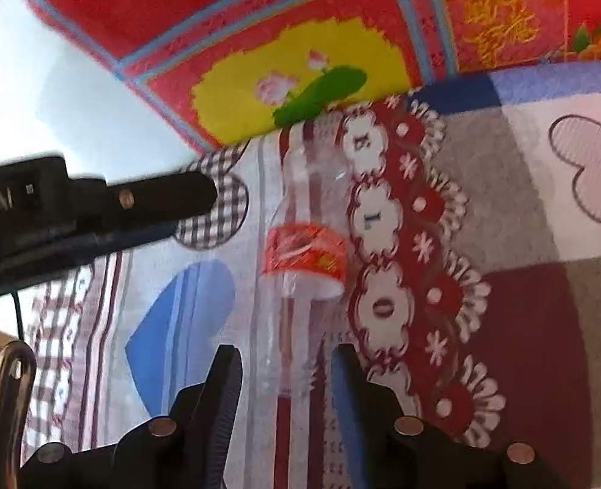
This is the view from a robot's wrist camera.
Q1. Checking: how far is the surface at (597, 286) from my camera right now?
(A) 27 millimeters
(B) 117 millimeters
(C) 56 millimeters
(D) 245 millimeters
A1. B

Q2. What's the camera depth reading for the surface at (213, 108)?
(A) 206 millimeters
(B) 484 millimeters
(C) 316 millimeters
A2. A

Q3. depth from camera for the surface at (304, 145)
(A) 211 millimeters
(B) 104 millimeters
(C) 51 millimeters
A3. A

